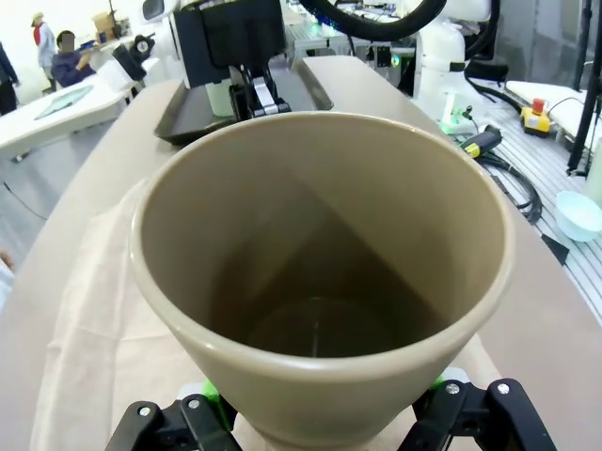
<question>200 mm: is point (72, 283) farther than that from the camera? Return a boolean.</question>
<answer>True</answer>
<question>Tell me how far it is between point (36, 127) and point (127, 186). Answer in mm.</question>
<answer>My estimate is 817 mm.</answer>
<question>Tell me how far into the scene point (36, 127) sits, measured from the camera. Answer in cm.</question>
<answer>Around 85.5 cm.</answer>
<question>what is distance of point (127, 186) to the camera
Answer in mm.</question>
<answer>Roughly 428 mm from the viewpoint.</answer>
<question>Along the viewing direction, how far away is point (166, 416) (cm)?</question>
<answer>Its depth is about 9.1 cm.</answer>
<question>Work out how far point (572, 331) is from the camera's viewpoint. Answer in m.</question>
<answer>That's 0.214 m.</answer>
